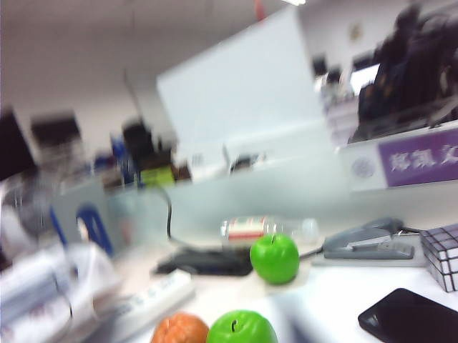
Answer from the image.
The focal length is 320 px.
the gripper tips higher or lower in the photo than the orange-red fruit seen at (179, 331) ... higher
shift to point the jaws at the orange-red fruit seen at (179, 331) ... left by 5.6cm, down by 27.4cm
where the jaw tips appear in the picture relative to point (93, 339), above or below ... above
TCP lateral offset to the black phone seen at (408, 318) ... right by 20.1cm
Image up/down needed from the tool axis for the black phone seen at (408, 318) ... down
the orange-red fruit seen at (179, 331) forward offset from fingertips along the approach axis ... 16.2cm
